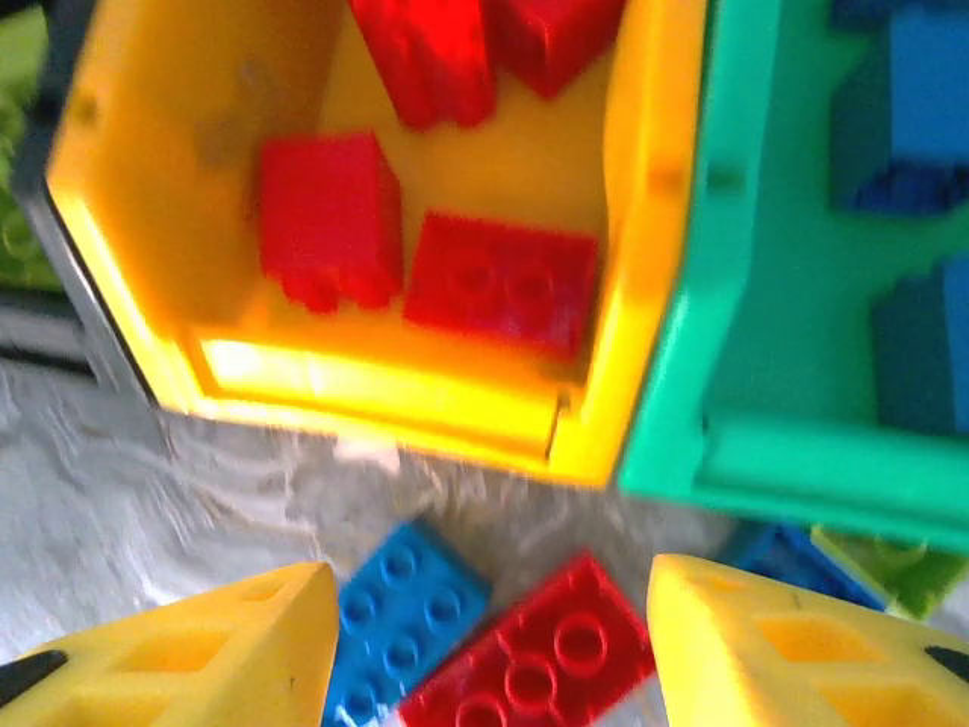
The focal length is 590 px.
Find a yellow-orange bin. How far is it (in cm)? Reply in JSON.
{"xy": [183, 84], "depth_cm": 13.6}
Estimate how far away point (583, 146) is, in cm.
18.4
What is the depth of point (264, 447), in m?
0.187
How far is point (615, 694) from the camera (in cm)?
14.6
